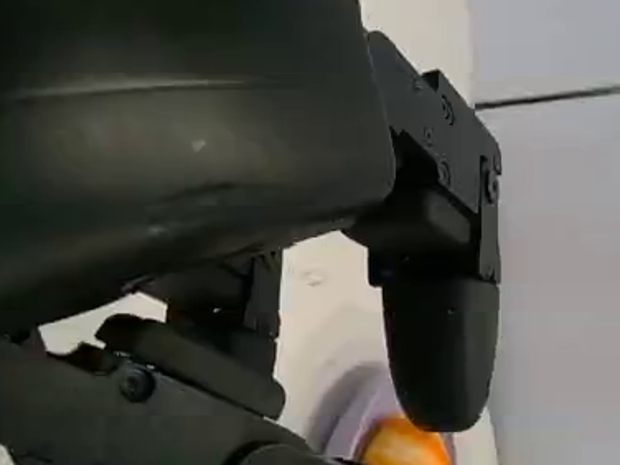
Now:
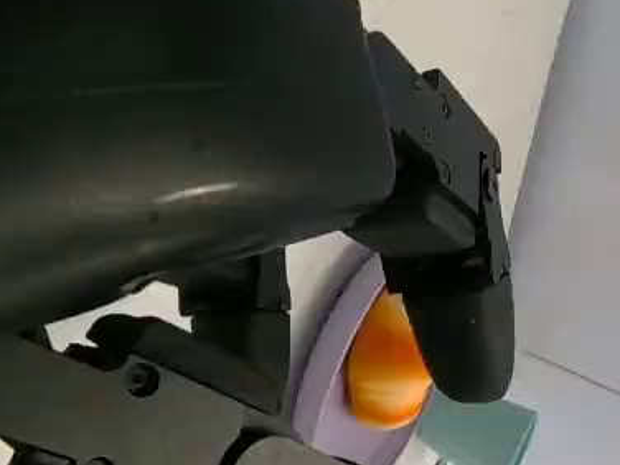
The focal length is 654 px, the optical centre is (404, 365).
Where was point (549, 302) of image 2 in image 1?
[548, 436]
